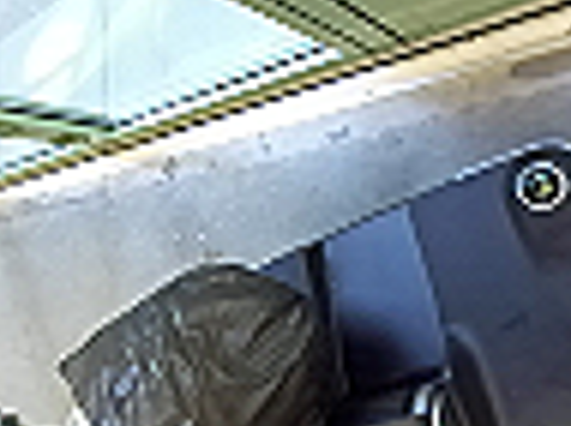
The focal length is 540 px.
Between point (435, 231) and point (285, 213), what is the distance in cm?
53.7

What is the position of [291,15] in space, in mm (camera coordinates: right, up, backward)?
(10, 315, -851)

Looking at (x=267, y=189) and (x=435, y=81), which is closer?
(x=435, y=81)

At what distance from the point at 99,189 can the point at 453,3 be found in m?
1.235

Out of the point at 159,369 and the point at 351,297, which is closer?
the point at 159,369

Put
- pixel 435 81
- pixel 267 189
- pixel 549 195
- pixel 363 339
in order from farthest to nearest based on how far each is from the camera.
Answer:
pixel 267 189, pixel 435 81, pixel 363 339, pixel 549 195

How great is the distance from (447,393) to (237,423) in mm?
247

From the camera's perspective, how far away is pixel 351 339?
0.816m

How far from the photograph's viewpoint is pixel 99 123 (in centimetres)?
151.3

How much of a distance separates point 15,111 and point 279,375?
1038 millimetres

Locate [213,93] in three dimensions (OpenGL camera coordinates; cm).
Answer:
(-17.4, 29.1, -130.3)

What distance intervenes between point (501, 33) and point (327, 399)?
66.6cm

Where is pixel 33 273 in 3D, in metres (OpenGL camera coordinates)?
(-0.908, -0.216, -1.961)

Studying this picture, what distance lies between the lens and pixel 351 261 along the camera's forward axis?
84.0 centimetres

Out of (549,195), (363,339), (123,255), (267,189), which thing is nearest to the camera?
(549,195)

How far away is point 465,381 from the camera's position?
65.3 cm

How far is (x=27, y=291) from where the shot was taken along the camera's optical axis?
6.501 ft

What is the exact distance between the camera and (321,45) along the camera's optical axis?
3.455ft

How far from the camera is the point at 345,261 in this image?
84.7 cm

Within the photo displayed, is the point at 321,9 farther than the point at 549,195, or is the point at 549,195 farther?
the point at 321,9

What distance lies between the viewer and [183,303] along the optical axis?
716 millimetres

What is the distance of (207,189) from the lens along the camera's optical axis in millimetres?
1385

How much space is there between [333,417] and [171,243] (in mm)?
862
